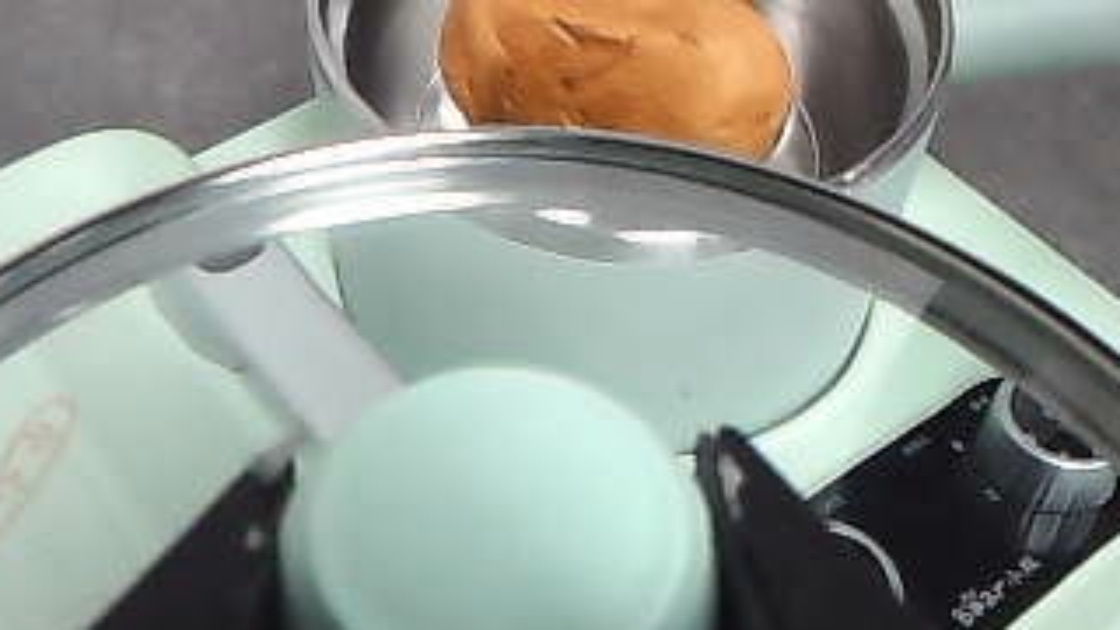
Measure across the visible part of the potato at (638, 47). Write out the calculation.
Real size ≈ 8.6 cm
Endpoints: (446, 23), (789, 67)
Size in pixels = sqrt((789 - 446)^2 + (67 - 23)^2) = 346 px
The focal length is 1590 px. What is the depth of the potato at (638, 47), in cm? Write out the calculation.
Depth = focal length * real size / size in pixels = 1590 * 8.6 / 346 = 39.5 cm
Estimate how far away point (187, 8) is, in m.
0.598
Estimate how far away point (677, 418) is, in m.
0.380
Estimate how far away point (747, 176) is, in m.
0.183
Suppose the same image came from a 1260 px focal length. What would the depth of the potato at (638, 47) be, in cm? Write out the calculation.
Depth = focal length * real size / size in pixels = 1260 * 8.6 / 346 = 31.3 cm
